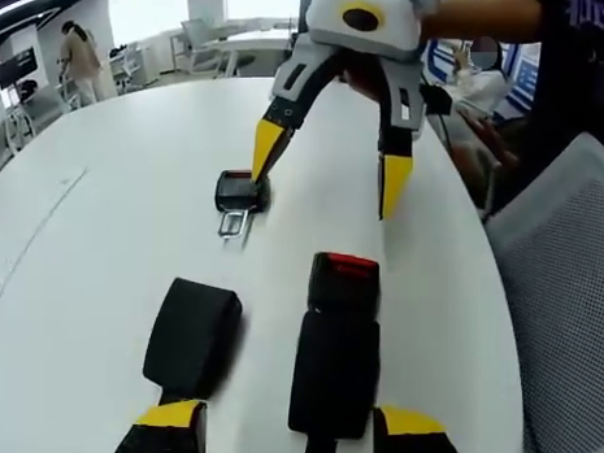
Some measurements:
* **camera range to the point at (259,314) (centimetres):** 19.3
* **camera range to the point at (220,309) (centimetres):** 16.3
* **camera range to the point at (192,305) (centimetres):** 16.3
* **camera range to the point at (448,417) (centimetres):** 14.2
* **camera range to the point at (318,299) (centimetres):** 18.3
